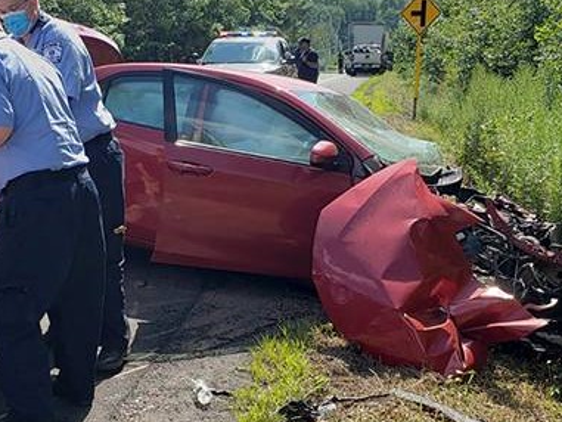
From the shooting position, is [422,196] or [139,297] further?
[139,297]

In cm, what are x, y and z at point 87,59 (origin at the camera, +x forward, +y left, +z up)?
(490, 114, 89)

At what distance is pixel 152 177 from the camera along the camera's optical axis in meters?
6.27

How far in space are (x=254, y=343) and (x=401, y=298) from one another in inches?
42.2

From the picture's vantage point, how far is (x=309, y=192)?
5939mm

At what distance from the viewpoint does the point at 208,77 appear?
634 centimetres

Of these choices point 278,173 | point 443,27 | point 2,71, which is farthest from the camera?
point 443,27

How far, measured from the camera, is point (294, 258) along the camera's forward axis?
6064 millimetres

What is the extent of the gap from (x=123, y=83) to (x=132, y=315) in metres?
1.91

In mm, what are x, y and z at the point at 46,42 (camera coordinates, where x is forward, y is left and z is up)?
(4737, 1339, 966)

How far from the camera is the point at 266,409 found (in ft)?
13.9

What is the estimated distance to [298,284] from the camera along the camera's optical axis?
643 centimetres

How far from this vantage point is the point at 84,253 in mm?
4286

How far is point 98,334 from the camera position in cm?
439

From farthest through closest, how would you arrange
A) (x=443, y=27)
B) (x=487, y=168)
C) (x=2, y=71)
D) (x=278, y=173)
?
(x=443, y=27) → (x=487, y=168) → (x=278, y=173) → (x=2, y=71)

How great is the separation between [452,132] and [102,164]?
8.28 metres

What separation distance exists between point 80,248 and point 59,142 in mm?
607

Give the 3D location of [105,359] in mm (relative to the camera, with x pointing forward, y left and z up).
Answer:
(4925, 1050, -888)

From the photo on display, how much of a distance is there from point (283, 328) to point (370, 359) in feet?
2.31

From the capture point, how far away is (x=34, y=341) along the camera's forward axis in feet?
12.7

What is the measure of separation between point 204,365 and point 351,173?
1.74m

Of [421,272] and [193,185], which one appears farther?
[193,185]
